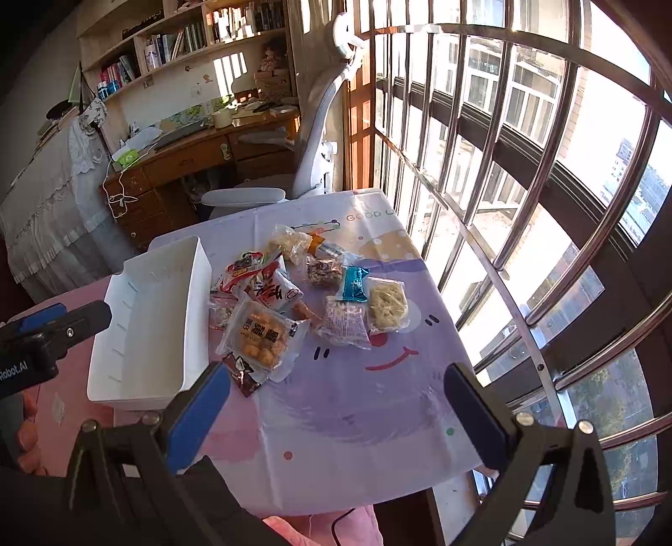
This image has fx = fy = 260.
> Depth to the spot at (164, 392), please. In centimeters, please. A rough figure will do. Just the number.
35
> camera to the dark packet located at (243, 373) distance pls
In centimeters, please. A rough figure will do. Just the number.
36
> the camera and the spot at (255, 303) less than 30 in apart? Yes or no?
Yes.
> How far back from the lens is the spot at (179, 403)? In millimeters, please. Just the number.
74
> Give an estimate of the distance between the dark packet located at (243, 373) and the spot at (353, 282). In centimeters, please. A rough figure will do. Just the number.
22
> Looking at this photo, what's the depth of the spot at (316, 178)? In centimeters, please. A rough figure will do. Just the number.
74
